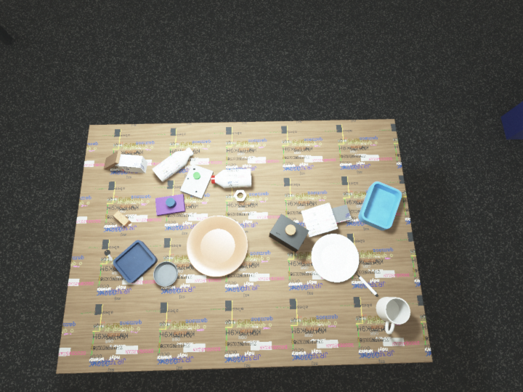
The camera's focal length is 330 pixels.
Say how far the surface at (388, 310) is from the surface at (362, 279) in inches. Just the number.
5
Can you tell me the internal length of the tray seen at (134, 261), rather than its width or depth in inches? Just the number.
4
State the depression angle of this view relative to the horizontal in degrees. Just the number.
74
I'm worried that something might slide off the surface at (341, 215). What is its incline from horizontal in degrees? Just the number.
0
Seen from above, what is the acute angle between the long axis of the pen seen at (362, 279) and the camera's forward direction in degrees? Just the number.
43
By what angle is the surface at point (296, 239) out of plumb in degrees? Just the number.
89
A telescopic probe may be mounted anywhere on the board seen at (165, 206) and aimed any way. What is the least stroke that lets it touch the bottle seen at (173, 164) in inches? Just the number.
2
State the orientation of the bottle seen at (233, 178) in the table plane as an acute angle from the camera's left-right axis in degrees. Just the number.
3
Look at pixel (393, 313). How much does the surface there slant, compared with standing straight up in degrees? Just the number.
89
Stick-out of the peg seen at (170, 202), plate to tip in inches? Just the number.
1
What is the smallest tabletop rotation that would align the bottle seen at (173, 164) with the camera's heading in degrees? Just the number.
49
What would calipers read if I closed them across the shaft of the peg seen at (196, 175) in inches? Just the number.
1
